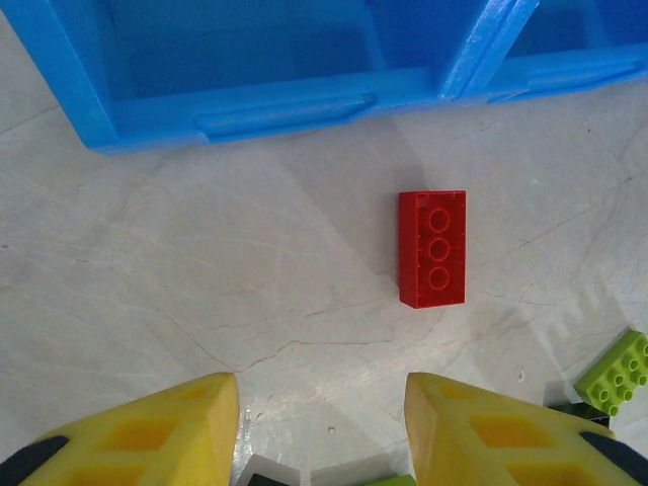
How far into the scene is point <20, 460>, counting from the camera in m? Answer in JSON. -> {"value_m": 0.057}
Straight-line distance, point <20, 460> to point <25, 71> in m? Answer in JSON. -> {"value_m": 0.185}
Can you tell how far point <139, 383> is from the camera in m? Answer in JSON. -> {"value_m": 0.203}
